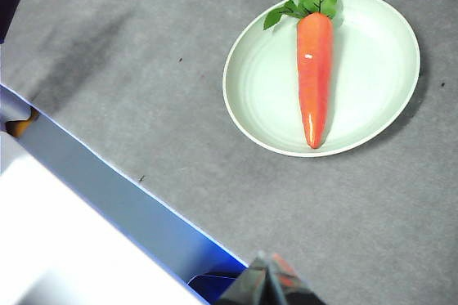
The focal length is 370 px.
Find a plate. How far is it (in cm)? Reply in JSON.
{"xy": [368, 88], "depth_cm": 37.8}
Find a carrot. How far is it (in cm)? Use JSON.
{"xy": [315, 75], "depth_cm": 36.4}
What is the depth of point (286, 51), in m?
0.42
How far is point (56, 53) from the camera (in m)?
0.51
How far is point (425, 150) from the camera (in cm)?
34.6
